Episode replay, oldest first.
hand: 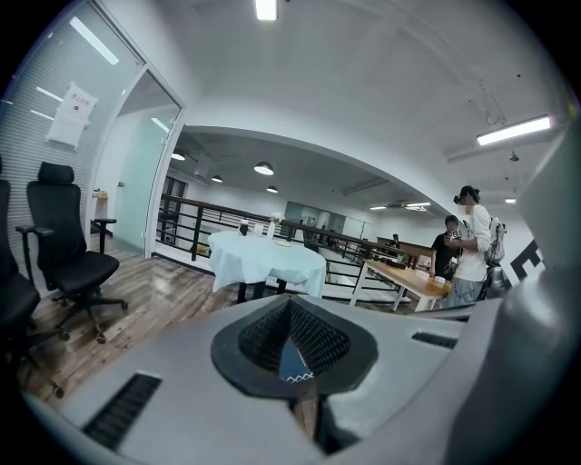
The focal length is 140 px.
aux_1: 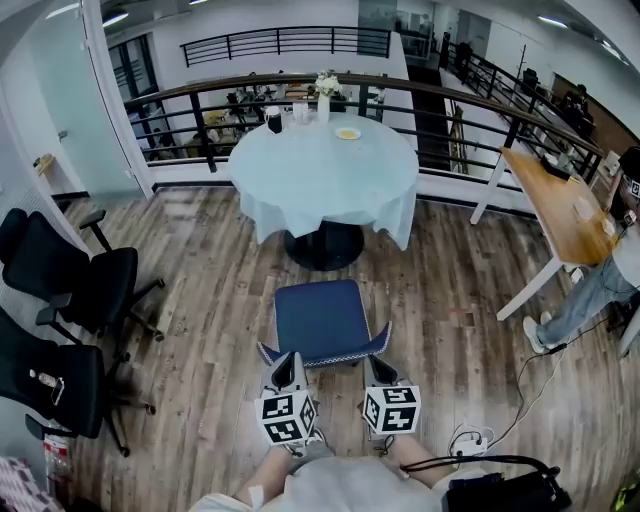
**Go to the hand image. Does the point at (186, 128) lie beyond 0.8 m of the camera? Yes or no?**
Yes

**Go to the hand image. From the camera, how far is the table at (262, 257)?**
Approx. 0.82 m

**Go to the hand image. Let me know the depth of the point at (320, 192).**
Approx. 6.08 m

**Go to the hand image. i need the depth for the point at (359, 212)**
Approx. 6.23 m

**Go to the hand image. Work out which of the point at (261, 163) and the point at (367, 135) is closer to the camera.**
The point at (367, 135)

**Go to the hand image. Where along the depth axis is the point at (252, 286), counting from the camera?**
Approx. 1.80 m

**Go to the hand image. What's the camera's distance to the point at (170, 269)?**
Approx. 1.50 m

